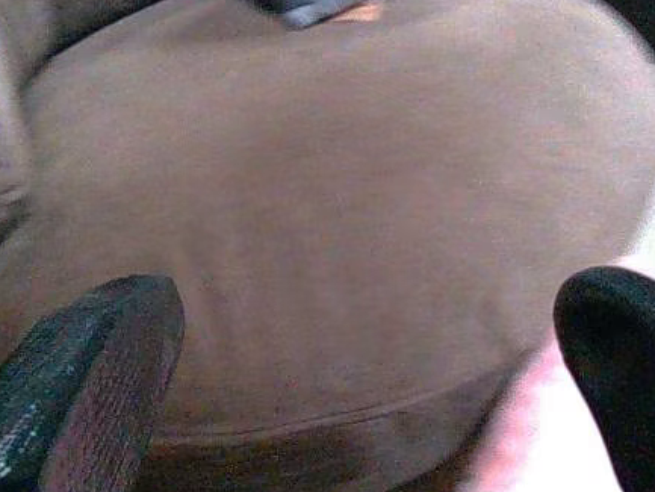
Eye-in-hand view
camera depth of the surface at [584, 306] (centimetres)	9.6
est. distance the surface at [378, 264] to the surface at [456, 358] (centimetres)	7.6
the surface at [309, 474] / the surface at [76, 435] distance (centimetres)	37.2
the surface at [456, 358] depth from viewpoint (centimetres)	39.0
nearer item, the surface at [645, 359] vs the surface at [378, 264]	surface at [645, 359]
depth difference (the surface at [309, 474] farther than the surface at [24, 365]) (centimetres)	34.4
depth reading for the surface at [76, 435] (centimetres)	6.5
3D distance between the surface at [24, 365] and the surface at [645, 359] (centimetres)	7.6
